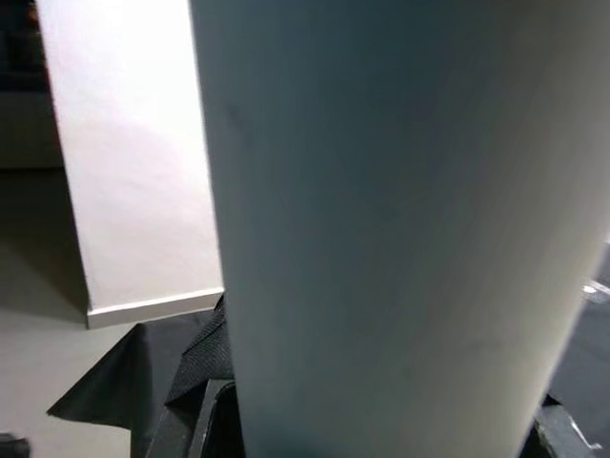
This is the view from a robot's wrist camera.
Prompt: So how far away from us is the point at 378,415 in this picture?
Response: 55 millimetres

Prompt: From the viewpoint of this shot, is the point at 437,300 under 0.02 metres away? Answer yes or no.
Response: no

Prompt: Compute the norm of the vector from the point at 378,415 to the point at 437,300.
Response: 21 millimetres

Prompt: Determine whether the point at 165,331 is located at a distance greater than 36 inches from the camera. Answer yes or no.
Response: no

